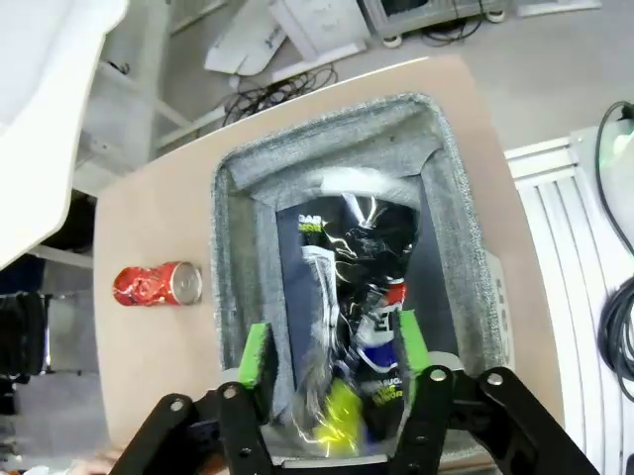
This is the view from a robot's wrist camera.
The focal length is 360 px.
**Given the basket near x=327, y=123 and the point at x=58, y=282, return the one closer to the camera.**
The basket near x=327, y=123

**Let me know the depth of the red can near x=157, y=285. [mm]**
391 mm

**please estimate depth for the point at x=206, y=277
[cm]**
41.6 cm

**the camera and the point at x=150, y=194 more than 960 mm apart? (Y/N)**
N

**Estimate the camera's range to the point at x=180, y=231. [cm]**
44.9 cm

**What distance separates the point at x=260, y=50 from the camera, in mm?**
1647 mm

